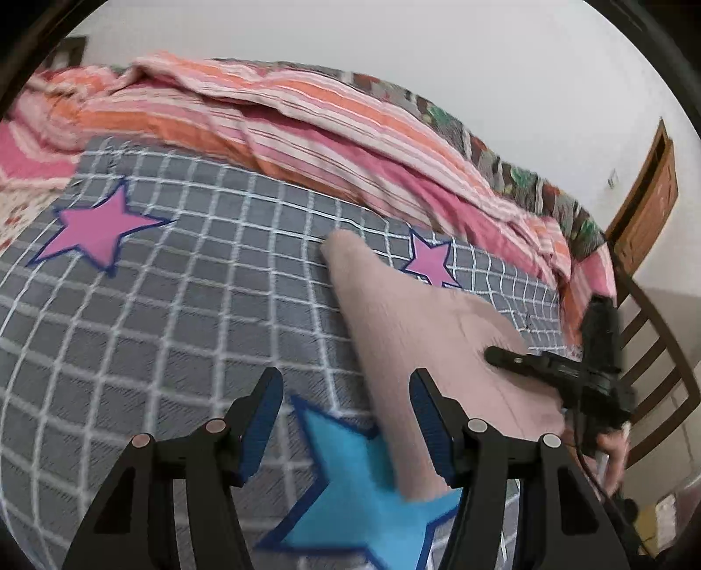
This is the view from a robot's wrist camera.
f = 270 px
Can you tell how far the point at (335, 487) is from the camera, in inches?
The depth is 5.4 in.

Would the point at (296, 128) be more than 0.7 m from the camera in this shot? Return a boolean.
False

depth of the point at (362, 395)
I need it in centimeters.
I'd estimate 20.4 cm.

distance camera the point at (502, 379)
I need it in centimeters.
Around 21.6 cm.

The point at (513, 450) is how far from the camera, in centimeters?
6.4 cm from the camera.

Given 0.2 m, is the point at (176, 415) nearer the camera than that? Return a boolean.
True

